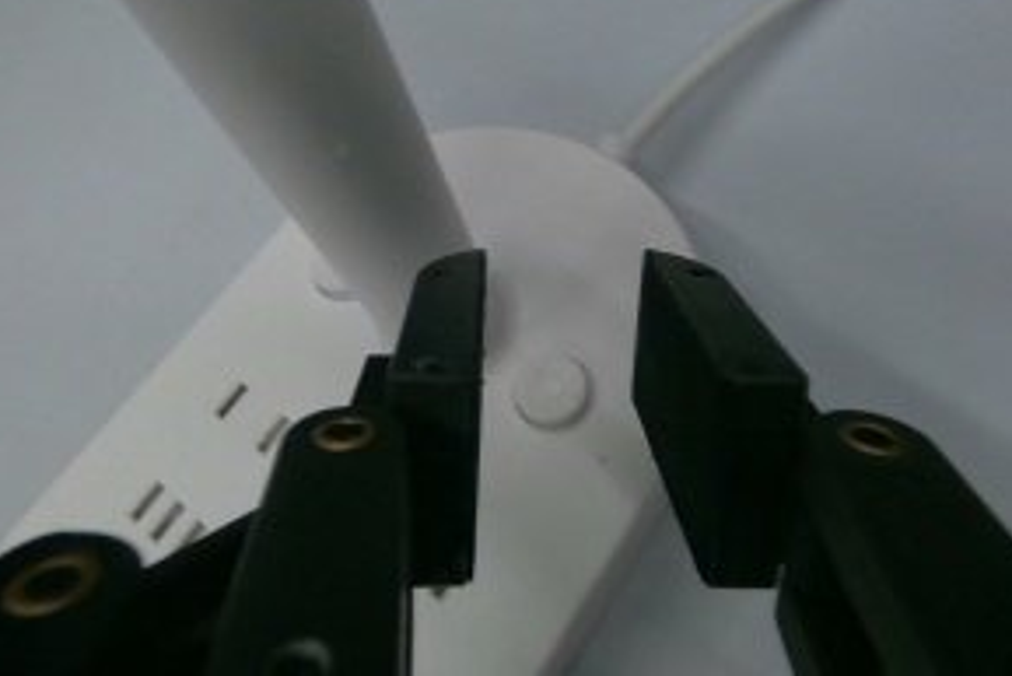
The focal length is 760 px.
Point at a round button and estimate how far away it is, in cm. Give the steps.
Location: (551, 390)
Edges: (533, 425), (571, 362)
Size in pixels = √((571 − 533)² + (425 − 362)²) = 74 px
Real size ≈ 1.3 cm
Depth = focal length × real size / size in pixels = 760 × 1.3 / 74 = 13.4 cm
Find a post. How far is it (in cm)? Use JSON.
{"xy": [271, 61], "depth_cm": 7.7}
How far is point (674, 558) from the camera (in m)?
0.150
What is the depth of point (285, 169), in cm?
9.2
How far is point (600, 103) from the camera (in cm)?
20.9
